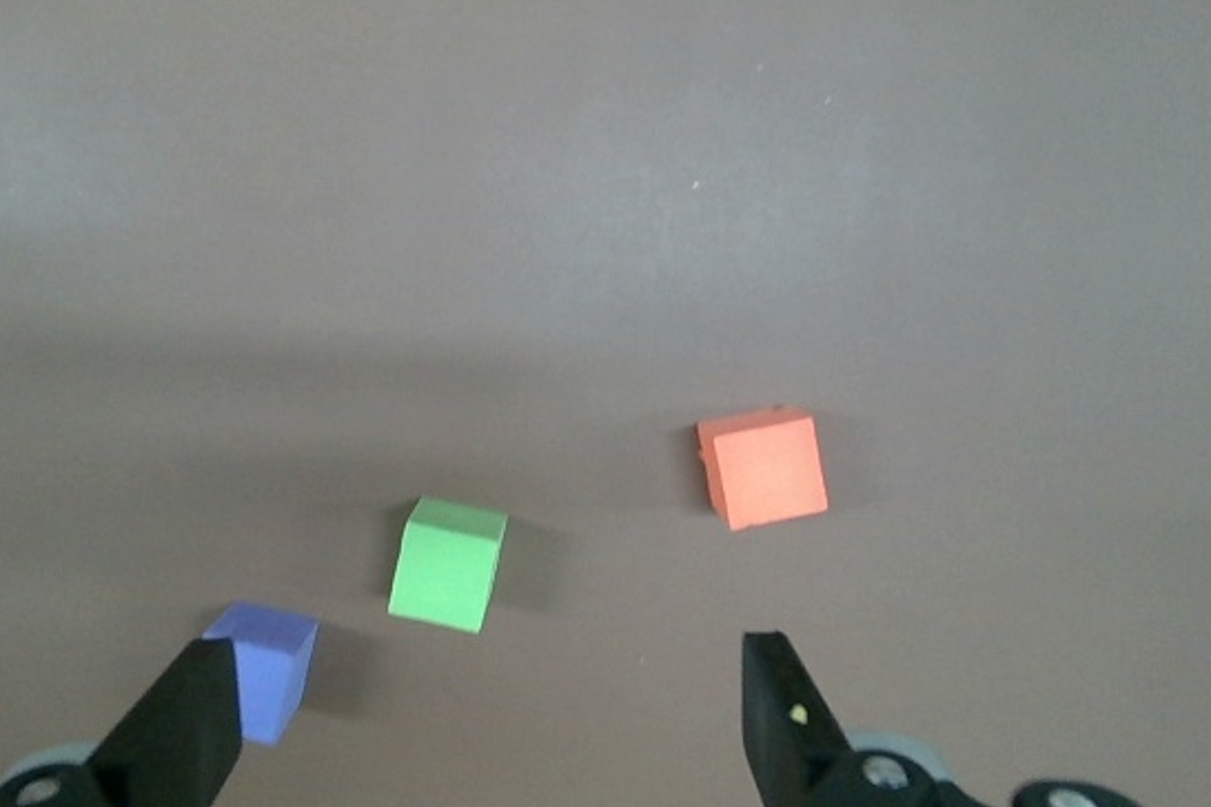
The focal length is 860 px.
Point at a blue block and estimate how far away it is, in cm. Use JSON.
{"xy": [269, 639], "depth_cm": 54.8}
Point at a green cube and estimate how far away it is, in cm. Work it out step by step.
Position in the image: (442, 586)
Edge pixels: (434, 622), (459, 507)
Apparent size = √((459 - 434)² + (622 - 507)²) = 118 px
Physical size ≈ 7.3 cm
Depth = focal length × physical size / apparent size = 860 × 7.3 / 118 = 53.2 cm
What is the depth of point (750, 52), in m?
0.56
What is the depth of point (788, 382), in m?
0.57
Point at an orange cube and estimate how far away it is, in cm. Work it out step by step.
Position in the image: (757, 453)
Edge pixels: (707, 477), (819, 456)
Apparent size = √((819 - 707)² + (477 - 456)²) = 114 px
Physical size ≈ 6.8 cm
Depth = focal length × physical size / apparent size = 860 × 6.8 / 114 = 51.3 cm
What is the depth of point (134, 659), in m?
0.60
